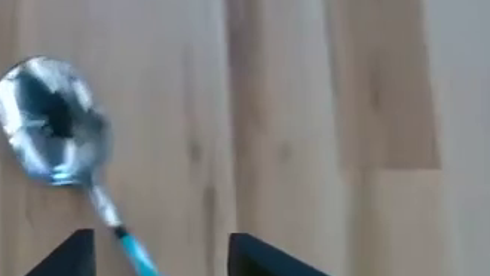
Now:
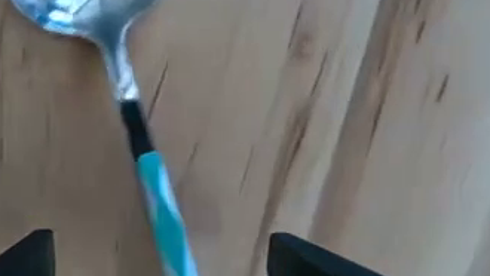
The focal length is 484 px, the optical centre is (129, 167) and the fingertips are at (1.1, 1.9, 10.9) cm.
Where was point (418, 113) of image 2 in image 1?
[277, 170]
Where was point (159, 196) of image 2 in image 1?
[138, 259]
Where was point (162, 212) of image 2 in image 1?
[143, 268]
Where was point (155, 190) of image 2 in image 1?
[135, 257]
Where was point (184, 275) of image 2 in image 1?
out of view
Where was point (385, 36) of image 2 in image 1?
[241, 136]
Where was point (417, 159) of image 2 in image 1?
[287, 197]
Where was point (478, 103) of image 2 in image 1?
[310, 154]
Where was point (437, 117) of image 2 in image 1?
[290, 169]
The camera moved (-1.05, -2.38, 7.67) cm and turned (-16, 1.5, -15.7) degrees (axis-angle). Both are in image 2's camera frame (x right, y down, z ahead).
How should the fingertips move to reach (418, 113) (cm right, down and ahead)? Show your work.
Match in image 1: (277, 170)
Lens distortion: small
Without the rotation = (277, 170) rotated by (16, -1.5, 15.7) degrees = (279, 74)
Parallax in x = 279 - 418 = -139 px
Pixels from centre = 279 - 129 = 150 px
Depth = (focal length * move right - pixels from centre * move ahead) / parallax = (484 * (-1.05) - 150 * 7.67) / (-139) = (-508.2 - 1150.5) / (-139) = -1658.7 / (-139) = 11.9 cm
Right of the camera = (x - centre x) * depth / focal length = (418 - 129) * 11.9 / 484 = 7.1 cm
Down from the camera = (y - centre y) * depth / focal length = (113 - 167) * 11.9 / 484 = -1.3 cm
Offset = (right, down, depth) - fingertips = (7.1, -1.3, 11.9) - (1.1, 1.9, 10.9) = (6.0, -3.2, 1.0) cm
Between the fingers? no
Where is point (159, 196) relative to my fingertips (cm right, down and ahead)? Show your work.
Match in image 1: (138, 259)
Lens distortion: small
Without the rotation = (138, 259) rotated by (16, -1.5, 15.7) degrees = (119, 122)
Parallax in y = 122 - 196 = -74 px
Pixels from centre = 122 - 167 = -45 px
Depth = (focal length * move down - pixels from centre * move ahead) / parallax = (484 * (-2.38) - (-45) * 7.67) / (-74) = (-1151.92 - (-345.15)) / (-74) = -806.77 / (-74) = 10.9 cm
Right of the camera = (x - centre x) * depth / focal length = (159 - 129) * 10.9 / 484 = 0.7 cm
Down from the camera = (y - centre y) * depth / focal length = (196 - 167) * 10.9 / 484 = 0.7 cm
Offset = (right, down, depth) - fingertips = (0.7, 0.7, 10.9) - (1.1, 1.9, 10.9) = (-0.4, -1.2, 0.0) cm
Between the fingers? maybe
